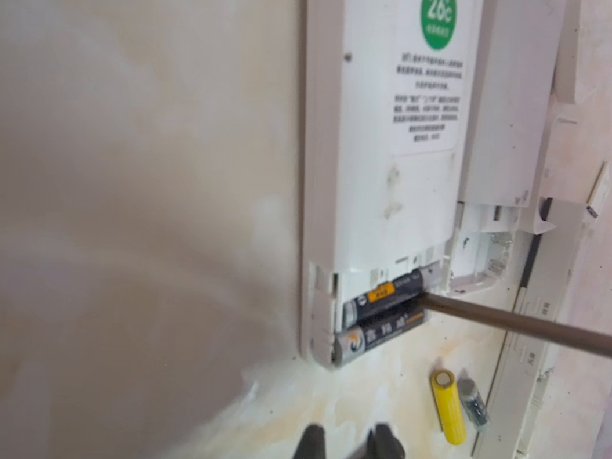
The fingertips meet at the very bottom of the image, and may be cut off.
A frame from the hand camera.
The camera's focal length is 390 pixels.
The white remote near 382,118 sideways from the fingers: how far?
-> 0.010 m to the right
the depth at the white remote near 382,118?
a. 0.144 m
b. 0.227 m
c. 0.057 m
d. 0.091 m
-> d
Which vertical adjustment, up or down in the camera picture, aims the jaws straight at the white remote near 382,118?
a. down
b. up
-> b
